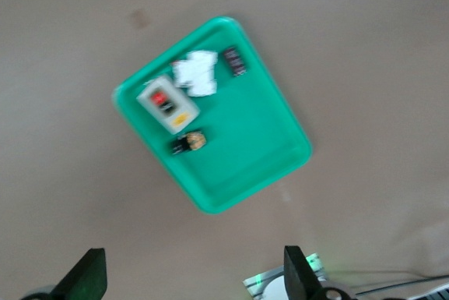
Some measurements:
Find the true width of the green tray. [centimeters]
Approx. 26.6 centimeters.
